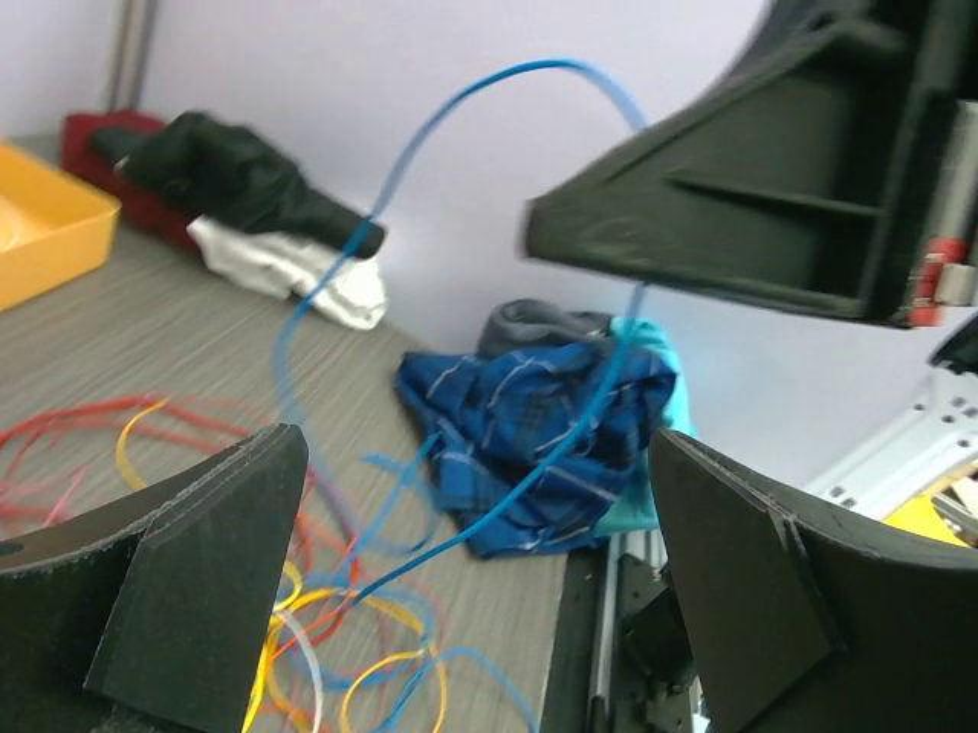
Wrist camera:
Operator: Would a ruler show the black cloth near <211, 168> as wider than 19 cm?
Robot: no
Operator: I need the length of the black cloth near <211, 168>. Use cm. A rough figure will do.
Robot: ~29 cm
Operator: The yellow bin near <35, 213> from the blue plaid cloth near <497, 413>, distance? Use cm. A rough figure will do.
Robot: ~45 cm
